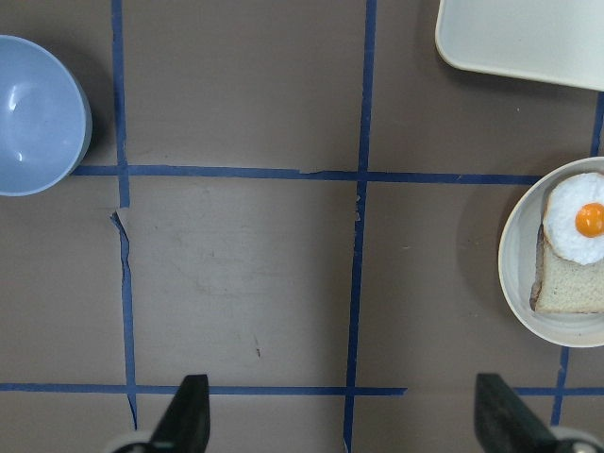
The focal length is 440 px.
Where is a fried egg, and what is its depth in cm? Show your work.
Location: (573, 217)
Edges: (573, 176), (573, 260)
Apparent size = 260 − 176 = 84 px
Actual size ≈ 8.5 cm
Depth = focal length × actual size / apparent size = 440 × 8.5 / 84 = 44.5 cm
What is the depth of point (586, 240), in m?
0.44
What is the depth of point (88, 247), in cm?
44.9
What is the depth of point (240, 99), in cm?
43.0
